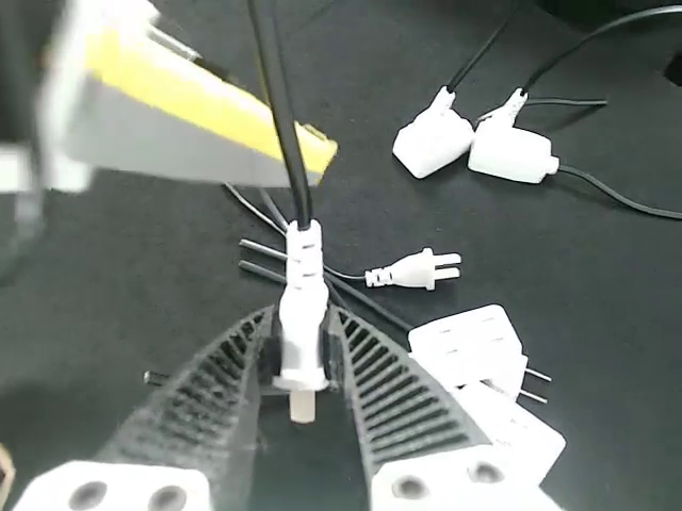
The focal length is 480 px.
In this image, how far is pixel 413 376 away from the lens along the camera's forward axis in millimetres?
99

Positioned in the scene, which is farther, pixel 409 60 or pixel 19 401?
pixel 409 60

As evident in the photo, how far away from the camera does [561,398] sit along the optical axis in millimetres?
254

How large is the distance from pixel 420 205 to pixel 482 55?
15.2 centimetres

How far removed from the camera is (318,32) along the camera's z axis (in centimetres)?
37.6

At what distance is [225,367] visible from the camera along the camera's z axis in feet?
0.335

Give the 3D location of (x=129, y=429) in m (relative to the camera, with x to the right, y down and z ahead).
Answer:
(-0.036, 0.032, 0.085)

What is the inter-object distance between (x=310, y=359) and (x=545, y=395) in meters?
0.181

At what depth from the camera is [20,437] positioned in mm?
223

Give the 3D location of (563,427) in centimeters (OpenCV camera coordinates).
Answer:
(11.6, 9.1, 24.7)

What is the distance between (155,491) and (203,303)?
0.195m

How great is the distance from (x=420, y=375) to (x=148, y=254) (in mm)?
213

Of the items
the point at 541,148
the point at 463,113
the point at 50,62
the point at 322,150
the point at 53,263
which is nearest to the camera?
the point at 50,62

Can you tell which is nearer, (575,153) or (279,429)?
(279,429)

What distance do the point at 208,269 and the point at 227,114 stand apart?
18.7 cm

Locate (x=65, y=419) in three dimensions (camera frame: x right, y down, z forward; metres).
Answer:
(-0.127, 0.081, 0.229)

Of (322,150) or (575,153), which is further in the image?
(575,153)

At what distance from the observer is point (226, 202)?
29.3 centimetres

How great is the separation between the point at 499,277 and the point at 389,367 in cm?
20.2

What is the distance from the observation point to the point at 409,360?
0.342ft

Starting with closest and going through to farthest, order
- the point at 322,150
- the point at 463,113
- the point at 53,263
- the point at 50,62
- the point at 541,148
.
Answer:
1. the point at 50,62
2. the point at 322,150
3. the point at 53,263
4. the point at 541,148
5. the point at 463,113

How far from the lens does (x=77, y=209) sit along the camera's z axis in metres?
0.284

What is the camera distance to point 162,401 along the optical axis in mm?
92
